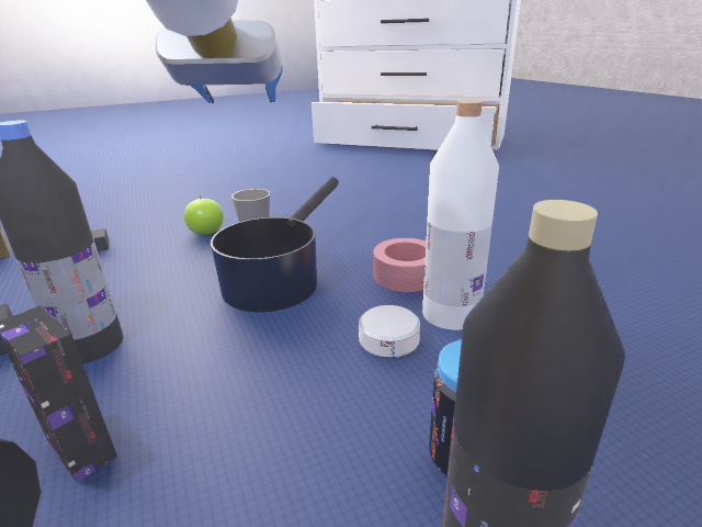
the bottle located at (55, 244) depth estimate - 548 millimeters.
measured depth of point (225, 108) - 2664 millimeters.
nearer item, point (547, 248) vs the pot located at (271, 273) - Point (547, 248).
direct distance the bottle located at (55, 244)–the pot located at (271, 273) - 278 millimeters.
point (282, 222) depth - 827 millimeters.
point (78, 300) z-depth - 586 millimeters.
